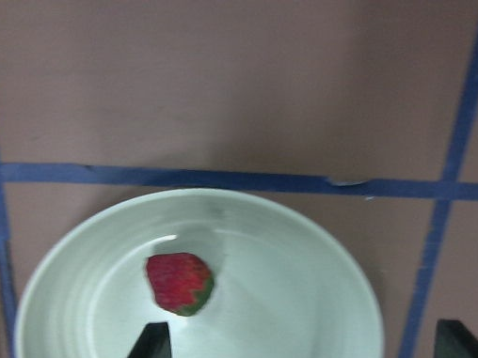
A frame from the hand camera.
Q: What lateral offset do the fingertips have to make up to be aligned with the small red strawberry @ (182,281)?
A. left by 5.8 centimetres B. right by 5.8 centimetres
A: A. left by 5.8 centimetres
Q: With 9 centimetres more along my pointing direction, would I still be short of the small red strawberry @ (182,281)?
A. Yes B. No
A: B. No
